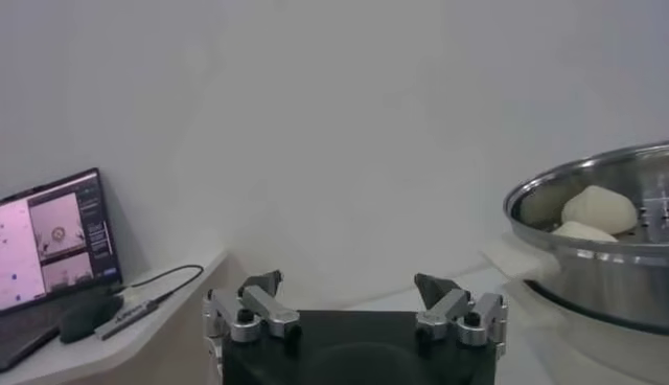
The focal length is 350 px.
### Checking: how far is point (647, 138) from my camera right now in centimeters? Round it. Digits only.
64

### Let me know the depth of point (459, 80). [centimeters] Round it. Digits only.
65

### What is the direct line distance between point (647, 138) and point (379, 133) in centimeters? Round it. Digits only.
50

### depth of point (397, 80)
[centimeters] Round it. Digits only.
66

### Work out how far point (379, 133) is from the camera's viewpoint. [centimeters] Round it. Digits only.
68

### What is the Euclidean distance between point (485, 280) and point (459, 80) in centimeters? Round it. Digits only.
39

